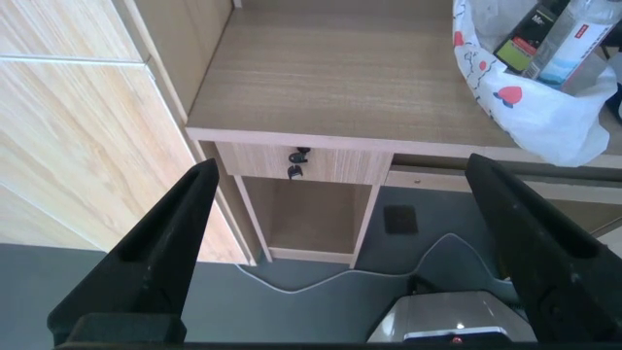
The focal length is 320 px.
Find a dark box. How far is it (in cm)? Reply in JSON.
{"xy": [526, 37], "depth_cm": 44.4}
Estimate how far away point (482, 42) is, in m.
0.579
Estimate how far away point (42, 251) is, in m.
1.134
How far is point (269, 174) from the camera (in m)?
0.579
